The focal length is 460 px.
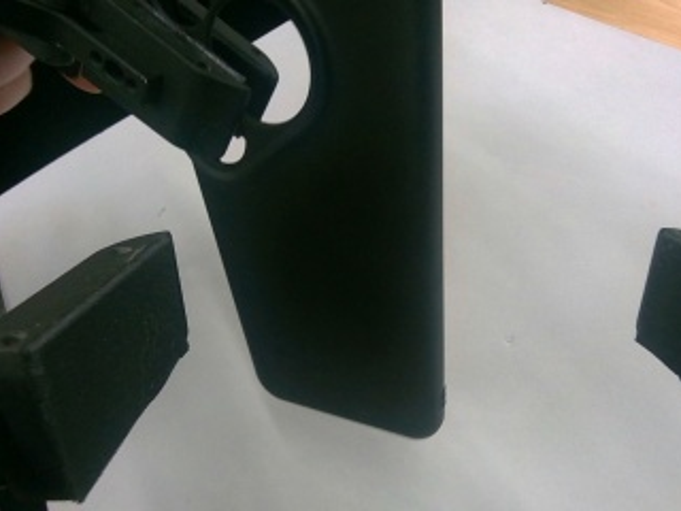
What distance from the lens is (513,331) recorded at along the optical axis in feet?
0.777

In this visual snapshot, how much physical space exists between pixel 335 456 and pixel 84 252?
0.259m

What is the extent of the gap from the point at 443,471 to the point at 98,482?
0.185 meters

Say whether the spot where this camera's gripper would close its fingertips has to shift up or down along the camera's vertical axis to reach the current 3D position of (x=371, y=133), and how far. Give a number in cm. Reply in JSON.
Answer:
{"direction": "up", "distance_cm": 3.5}

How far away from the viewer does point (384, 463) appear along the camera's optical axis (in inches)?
8.67

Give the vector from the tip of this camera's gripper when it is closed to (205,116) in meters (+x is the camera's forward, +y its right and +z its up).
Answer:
(0.004, -0.051, 0.040)

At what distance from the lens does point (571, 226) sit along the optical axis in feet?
0.854

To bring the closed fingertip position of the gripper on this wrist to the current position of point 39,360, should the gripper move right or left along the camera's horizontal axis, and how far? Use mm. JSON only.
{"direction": "left", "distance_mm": 54}

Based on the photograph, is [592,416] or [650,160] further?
[650,160]

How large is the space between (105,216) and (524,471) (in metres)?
0.354

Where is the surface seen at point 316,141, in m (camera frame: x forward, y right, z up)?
(0.115, -0.006, 0.028)

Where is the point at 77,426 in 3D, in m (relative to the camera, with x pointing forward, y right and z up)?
(0.065, -0.035, -0.023)

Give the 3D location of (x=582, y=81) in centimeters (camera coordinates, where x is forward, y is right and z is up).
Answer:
(32.2, 17.7, 12.7)

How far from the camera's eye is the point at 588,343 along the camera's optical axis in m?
0.221

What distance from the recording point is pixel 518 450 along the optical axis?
0.205 m

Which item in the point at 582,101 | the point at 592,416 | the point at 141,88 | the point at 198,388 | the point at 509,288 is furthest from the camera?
the point at 582,101

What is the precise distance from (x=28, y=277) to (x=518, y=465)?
1.204 feet

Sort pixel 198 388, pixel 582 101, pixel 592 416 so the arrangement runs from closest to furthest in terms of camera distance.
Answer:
pixel 592 416, pixel 198 388, pixel 582 101

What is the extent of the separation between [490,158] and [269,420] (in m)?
0.215

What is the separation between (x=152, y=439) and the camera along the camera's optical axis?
265mm

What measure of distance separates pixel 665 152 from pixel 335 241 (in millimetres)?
252

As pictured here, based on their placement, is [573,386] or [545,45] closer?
[573,386]

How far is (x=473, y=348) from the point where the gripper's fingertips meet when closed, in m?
0.143

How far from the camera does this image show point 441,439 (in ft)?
0.714

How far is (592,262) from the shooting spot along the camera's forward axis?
0.802ft

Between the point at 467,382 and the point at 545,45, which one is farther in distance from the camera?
the point at 545,45

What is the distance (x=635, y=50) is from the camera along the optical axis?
0.325m
